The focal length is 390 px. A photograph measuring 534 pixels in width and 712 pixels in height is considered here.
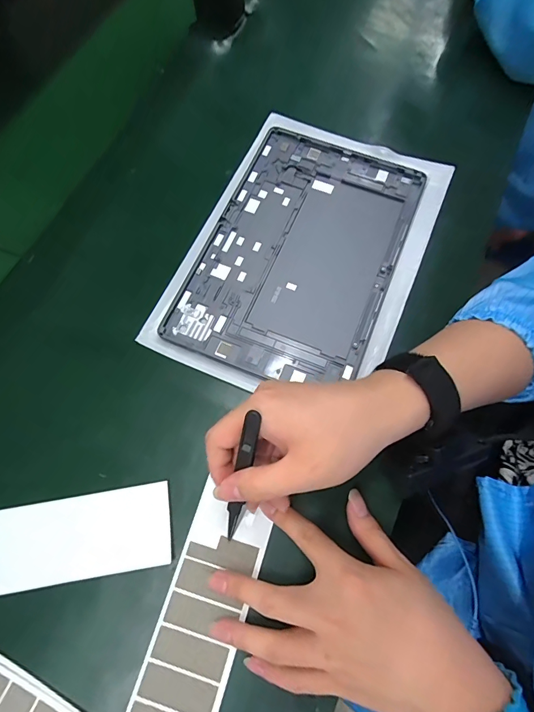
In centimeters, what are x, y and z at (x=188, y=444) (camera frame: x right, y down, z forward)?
(-6.1, 7.0, 30.3)

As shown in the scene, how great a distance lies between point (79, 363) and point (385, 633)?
0.975ft

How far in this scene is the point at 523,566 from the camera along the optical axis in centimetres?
27.8

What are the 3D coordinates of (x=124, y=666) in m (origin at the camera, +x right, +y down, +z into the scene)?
(-0.093, 0.205, 0.250)

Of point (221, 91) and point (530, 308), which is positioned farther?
point (221, 91)

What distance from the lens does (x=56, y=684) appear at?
250mm

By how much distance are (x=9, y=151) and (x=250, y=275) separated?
466 millimetres

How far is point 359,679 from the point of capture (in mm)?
215

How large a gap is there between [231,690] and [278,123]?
19.37 inches

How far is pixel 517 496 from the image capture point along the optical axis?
12.15 inches

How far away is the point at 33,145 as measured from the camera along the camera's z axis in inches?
22.22

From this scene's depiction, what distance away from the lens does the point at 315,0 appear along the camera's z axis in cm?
51.0

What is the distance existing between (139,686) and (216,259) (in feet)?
1.075

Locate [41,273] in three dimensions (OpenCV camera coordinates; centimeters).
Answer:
(-20.4, -7.5, 36.2)

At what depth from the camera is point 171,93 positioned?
1.577ft

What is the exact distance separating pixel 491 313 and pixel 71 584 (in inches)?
14.00

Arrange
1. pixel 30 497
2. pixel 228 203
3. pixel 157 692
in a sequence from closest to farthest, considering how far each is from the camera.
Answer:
pixel 157 692 → pixel 30 497 → pixel 228 203

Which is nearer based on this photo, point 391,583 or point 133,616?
point 391,583

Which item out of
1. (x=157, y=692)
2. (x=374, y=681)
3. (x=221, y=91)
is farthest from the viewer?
(x=221, y=91)

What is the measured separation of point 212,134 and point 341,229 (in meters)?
0.195

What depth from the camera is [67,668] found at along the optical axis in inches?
9.92

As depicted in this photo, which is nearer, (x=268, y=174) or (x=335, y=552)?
(x=335, y=552)

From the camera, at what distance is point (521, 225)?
2.371 feet
